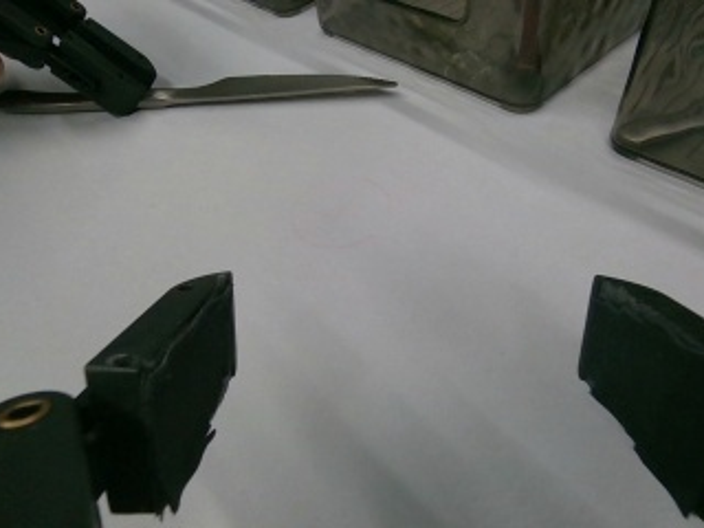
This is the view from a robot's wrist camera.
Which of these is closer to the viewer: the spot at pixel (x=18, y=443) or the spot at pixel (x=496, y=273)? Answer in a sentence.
The spot at pixel (x=18, y=443) sits closer.

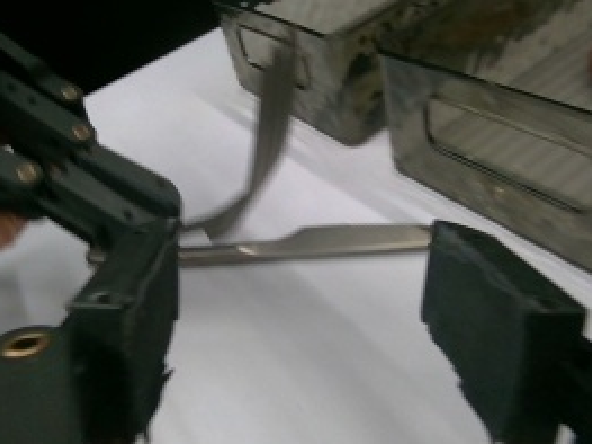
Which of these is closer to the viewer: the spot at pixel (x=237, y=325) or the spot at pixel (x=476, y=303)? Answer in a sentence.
The spot at pixel (x=476, y=303) sits closer.

